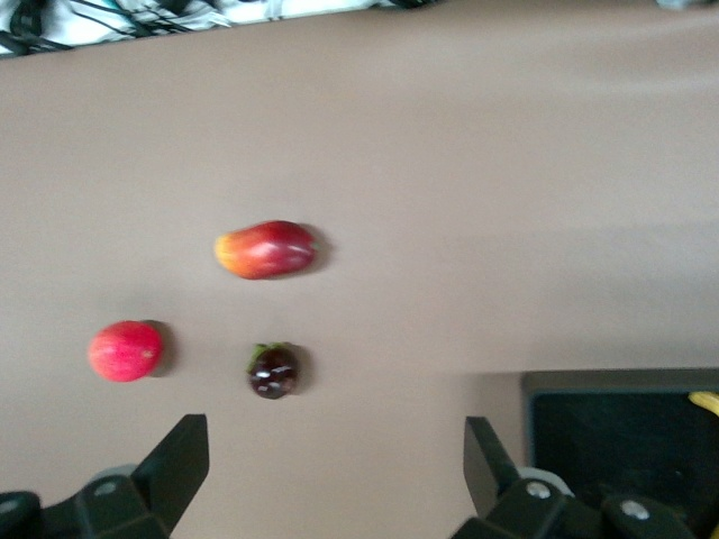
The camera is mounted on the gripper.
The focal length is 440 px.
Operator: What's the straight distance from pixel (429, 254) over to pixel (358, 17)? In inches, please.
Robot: roughly 11.5 inches
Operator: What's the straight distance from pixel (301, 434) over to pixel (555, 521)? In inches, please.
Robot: roughly 19.0 inches
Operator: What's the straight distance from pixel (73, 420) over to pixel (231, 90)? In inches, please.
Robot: roughly 19.9 inches
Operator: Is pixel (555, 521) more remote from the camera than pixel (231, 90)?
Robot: no
